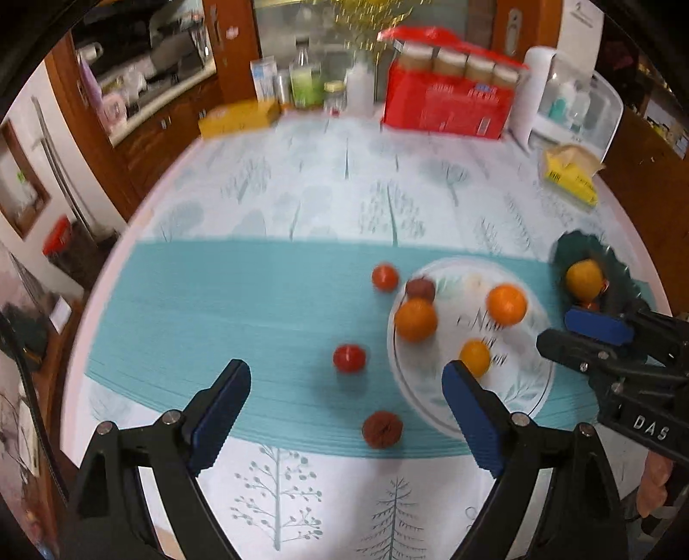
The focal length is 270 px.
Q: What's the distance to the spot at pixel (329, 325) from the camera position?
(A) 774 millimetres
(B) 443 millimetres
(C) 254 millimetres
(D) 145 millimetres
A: (C)
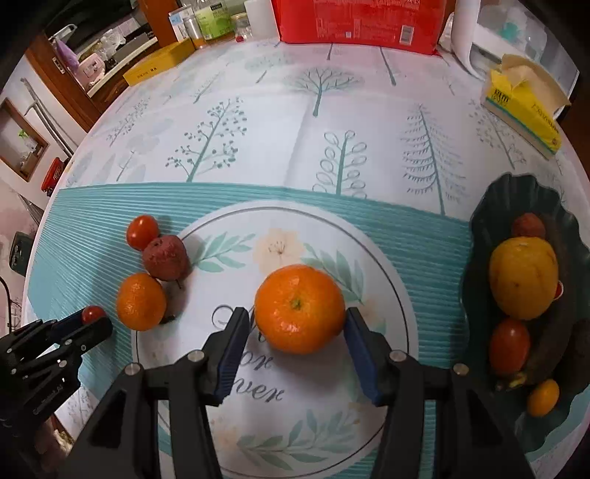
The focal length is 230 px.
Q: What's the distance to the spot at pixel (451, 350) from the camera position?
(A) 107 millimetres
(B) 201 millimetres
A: (A)
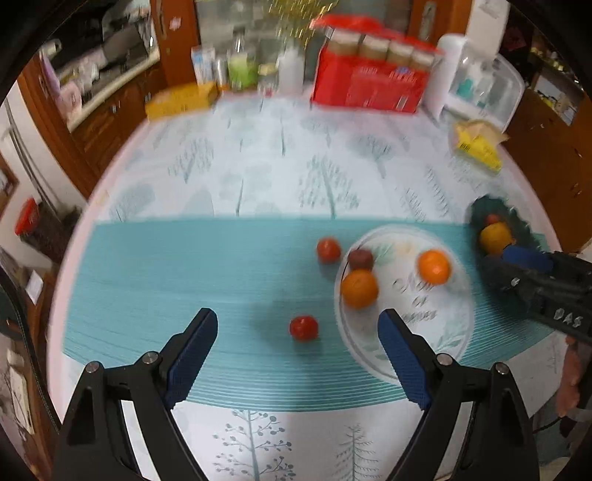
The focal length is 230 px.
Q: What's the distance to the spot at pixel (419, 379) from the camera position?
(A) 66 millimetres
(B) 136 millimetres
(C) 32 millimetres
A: (A)
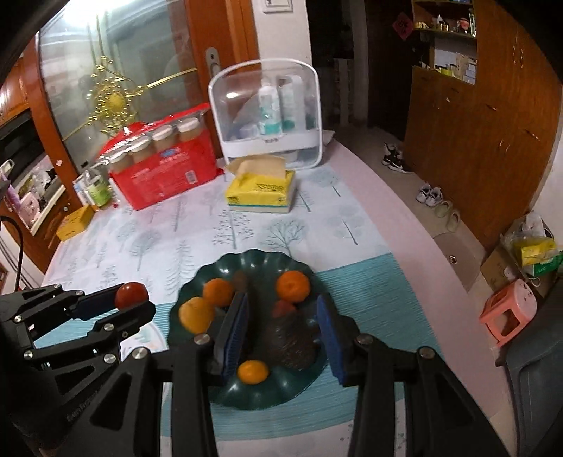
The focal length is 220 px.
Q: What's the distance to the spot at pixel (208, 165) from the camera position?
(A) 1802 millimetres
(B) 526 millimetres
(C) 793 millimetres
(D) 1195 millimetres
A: (B)
